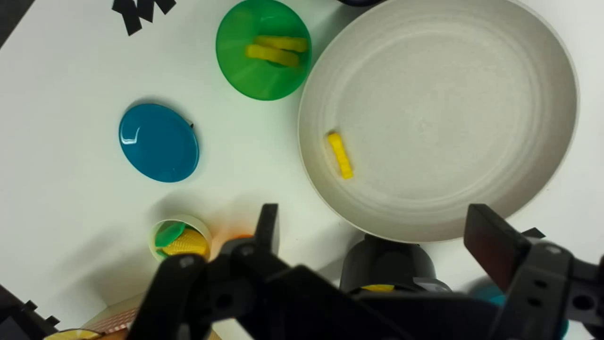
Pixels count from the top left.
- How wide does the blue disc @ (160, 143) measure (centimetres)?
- 9.9 centimetres
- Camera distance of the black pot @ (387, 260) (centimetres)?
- 37.3 centimetres
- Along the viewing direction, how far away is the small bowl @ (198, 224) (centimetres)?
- 42.3 centimetres
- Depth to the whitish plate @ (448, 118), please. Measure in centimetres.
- 34.6 centimetres
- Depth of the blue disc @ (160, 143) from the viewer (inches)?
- 15.7 inches
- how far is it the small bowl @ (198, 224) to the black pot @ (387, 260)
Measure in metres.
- 0.227 metres
